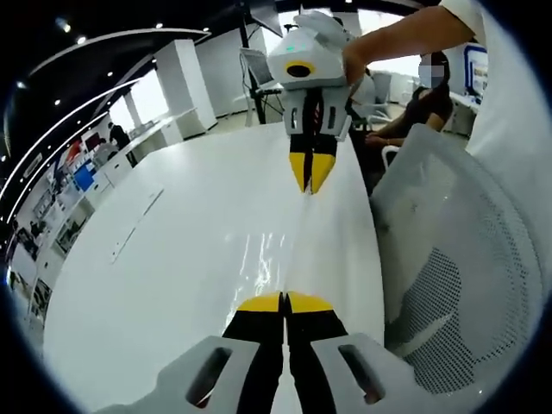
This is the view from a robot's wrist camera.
Where along the depth axis is the long white table at column 172, row 259, counting from the camera? Measure in metres.
0.298 m.
am i right that the spot at column 214, row 225 is further from camera than the spot at column 233, row 313
Reply YES or NO.
YES.
The spot at column 288, row 79 — depth? Measure in metres.
0.161 m.
Judging from the image, how far is the long white table at column 172, row 259 from the spot at column 341, row 335? Measure in metres.
0.337 m.
